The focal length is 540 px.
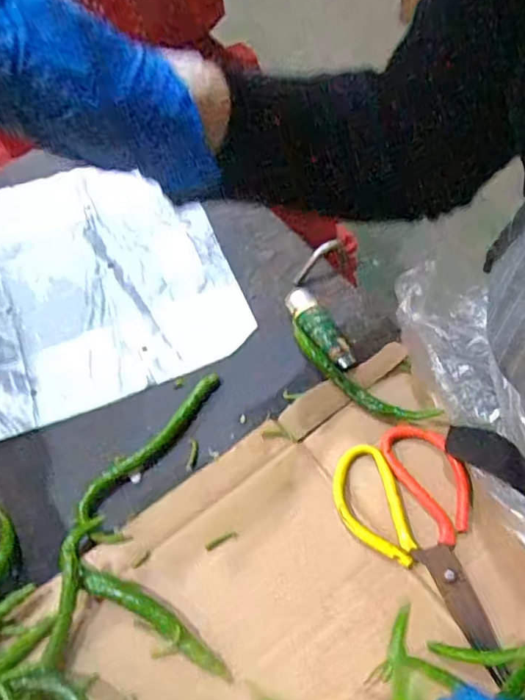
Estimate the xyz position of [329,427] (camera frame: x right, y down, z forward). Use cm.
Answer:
(6.1, 7.2, 47.7)

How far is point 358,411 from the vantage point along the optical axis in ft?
1.56

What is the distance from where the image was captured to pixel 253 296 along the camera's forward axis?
0.58 meters

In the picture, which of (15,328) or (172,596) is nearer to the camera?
(172,596)

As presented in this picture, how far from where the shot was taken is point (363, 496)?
0.43 m

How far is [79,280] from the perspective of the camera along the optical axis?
0.61 metres

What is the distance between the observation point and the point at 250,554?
0.42 m

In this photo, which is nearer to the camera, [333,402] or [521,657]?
[521,657]

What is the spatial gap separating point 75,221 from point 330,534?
44.1 centimetres

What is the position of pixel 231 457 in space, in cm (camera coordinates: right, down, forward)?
(-2.5, 9.7, 47.4)

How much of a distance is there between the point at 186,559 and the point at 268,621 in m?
0.08

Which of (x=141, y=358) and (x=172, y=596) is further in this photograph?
(x=141, y=358)

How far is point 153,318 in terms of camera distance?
0.58m

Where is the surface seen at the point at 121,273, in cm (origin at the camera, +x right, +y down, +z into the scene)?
(-13.8, -7.0, 61.7)

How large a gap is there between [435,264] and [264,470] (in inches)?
9.33

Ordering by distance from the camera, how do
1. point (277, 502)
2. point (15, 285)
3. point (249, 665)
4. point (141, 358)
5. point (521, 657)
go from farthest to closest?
point (15, 285) > point (141, 358) > point (277, 502) > point (249, 665) > point (521, 657)

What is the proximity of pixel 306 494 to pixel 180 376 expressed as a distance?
173 millimetres

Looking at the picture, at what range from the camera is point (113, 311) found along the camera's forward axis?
1.935ft

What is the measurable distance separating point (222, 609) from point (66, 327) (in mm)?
321

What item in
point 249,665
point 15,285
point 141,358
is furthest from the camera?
point 15,285

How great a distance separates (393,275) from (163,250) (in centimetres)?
24.1

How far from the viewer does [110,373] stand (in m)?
0.55

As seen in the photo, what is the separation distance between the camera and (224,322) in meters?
0.56
